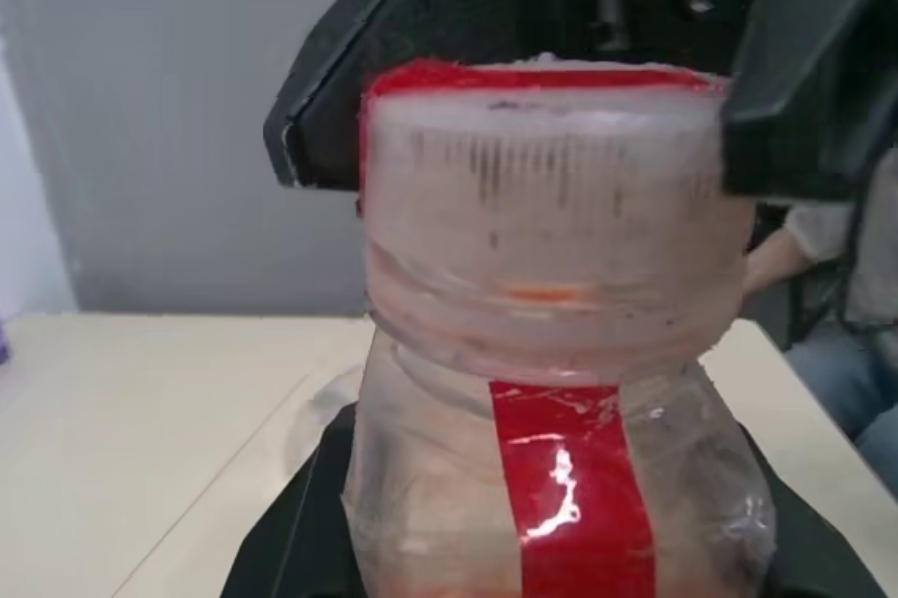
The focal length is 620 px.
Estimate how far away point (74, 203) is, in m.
0.732
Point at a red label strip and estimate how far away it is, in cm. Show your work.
Position in the image: (582, 521)
Edges: (522, 558), (652, 544)
Apparent size = √((652 − 522)² + (558 − 544)²) = 131 px
Physical size ≈ 1.2 cm
Depth = focal length × physical size / apparent size = 620 × 1.2 / 131 = 5.7 cm
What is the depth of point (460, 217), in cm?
5.3
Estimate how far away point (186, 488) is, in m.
0.379
